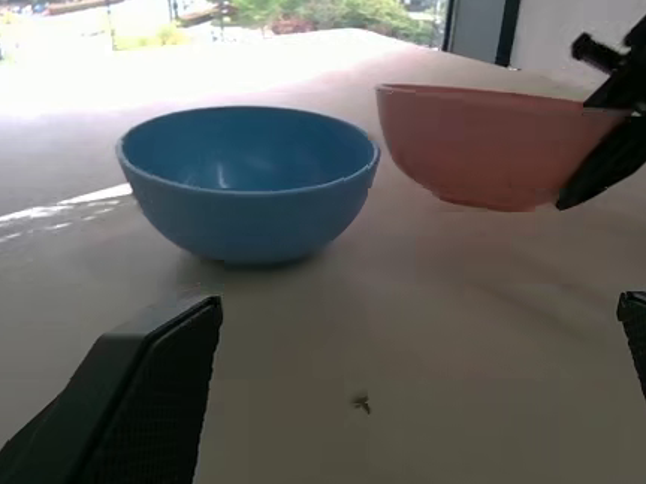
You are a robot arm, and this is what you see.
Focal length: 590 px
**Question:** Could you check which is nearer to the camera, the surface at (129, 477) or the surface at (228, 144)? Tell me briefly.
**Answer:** The surface at (129, 477), it seems.

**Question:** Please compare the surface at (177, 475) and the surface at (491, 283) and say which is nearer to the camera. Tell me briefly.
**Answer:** The surface at (177, 475), I think.

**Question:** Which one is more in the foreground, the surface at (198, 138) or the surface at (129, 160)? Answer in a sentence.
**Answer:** The surface at (129, 160) is closer.

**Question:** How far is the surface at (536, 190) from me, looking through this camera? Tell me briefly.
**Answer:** 30.4 cm, roughly.

